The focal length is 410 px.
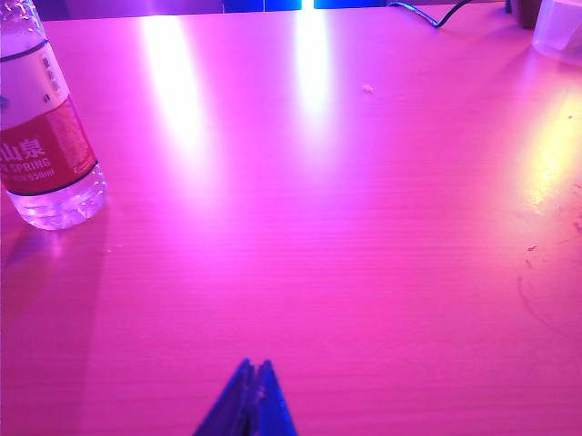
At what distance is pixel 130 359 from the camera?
0.738 feet

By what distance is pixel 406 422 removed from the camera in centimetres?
19.2

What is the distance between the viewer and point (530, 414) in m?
0.192

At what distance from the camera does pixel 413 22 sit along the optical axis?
0.680 metres

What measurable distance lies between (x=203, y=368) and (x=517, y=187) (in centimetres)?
26.8

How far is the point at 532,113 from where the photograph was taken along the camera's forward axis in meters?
0.419

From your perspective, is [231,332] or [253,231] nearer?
[231,332]

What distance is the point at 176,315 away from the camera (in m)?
0.246

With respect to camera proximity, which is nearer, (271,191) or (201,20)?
(271,191)

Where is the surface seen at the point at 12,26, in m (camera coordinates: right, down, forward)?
(-0.163, -0.109, 0.236)

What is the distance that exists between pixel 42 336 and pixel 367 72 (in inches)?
17.66

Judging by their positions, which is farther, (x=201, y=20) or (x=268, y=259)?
(x=201, y=20)

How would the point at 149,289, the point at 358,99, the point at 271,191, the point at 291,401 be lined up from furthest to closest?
the point at 358,99, the point at 271,191, the point at 149,289, the point at 291,401

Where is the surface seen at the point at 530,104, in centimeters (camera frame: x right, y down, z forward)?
(24.5, -11.7, 43.4)

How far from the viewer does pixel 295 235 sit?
294 mm

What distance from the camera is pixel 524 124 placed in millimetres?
402

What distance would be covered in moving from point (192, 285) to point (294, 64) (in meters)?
0.393

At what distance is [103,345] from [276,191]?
168 mm

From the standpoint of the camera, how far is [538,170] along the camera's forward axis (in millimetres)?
342

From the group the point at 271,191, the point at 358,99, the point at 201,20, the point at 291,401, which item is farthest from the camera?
the point at 201,20

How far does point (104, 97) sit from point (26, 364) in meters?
0.366

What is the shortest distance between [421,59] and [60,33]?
0.625 metres

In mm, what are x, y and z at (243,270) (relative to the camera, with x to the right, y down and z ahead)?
(-35, 35, 272)
